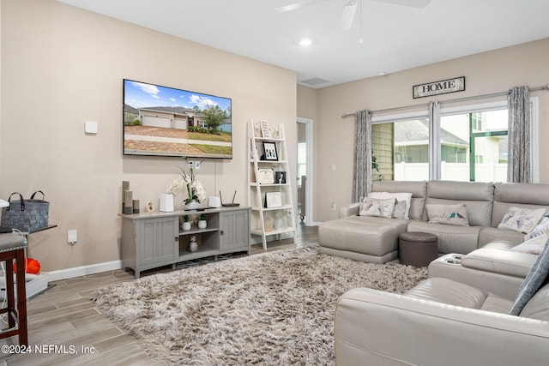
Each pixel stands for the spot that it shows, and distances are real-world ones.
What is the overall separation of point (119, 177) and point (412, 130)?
4.64m

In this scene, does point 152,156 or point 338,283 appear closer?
point 338,283

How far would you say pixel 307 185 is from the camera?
22.8 ft

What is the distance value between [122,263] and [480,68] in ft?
17.9

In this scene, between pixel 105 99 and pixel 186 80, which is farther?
pixel 186 80

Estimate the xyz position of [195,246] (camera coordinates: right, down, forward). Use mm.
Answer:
(-957, 766, 4062)

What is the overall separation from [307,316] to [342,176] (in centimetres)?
442

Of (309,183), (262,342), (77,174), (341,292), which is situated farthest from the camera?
(309,183)

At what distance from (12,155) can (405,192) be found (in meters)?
4.56

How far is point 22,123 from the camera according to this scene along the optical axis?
3.17 m

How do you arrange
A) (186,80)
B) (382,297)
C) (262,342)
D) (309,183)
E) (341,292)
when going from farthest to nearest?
(309,183)
(186,80)
(341,292)
(262,342)
(382,297)

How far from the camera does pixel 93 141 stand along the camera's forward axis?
141 inches

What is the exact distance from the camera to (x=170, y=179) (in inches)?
165

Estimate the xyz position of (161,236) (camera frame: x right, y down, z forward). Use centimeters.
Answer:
(-121, 57, 361)

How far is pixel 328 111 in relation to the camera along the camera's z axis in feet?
22.1

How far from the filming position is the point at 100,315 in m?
2.48

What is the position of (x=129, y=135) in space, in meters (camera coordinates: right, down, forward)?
(-1.62, -0.54, 3.77)

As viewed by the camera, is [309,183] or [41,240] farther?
[309,183]

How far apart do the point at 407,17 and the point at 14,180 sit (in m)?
4.34

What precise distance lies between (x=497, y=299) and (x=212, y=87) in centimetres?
399

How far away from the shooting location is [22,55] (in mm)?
3168

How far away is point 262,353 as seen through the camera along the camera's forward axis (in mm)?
1877

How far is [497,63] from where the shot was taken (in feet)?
15.5
